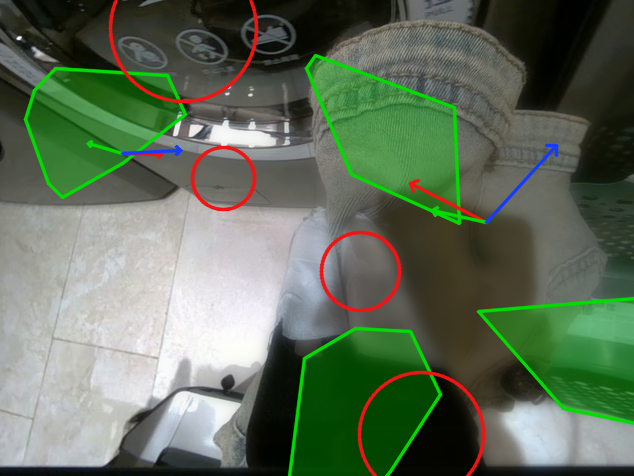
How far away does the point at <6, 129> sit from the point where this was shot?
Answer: 71.0 cm.
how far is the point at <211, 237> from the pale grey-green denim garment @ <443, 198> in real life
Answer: 92.4 cm.
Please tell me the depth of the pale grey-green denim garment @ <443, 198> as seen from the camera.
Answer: 14.9 cm.
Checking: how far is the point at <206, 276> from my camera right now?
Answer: 100.3 cm.
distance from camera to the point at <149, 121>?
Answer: 59.0 cm.
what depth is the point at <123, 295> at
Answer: 105.5 cm.
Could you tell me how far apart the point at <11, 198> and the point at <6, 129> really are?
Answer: 53.3 cm.
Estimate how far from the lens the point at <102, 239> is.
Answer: 111.1 cm.
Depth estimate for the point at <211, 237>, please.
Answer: 102.4 cm.
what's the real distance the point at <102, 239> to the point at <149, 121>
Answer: 64.0 cm.
